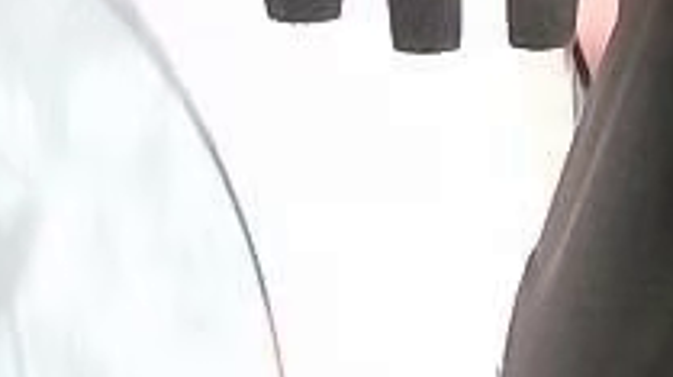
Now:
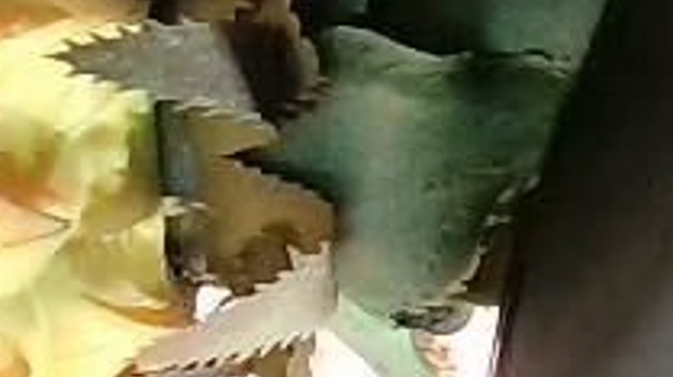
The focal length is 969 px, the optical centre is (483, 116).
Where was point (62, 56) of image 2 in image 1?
out of view
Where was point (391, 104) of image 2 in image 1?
out of view
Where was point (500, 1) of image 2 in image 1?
out of view
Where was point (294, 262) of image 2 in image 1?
out of view
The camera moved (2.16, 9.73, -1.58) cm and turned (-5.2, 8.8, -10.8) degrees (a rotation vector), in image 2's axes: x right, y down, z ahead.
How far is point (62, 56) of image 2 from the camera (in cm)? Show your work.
In image 1: out of view, so can't triangulate
Estimated depth ≈ 8.5 cm
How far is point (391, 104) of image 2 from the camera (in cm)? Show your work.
In image 1: out of view, so can't triangulate
Estimated depth ≈ 8.5 cm
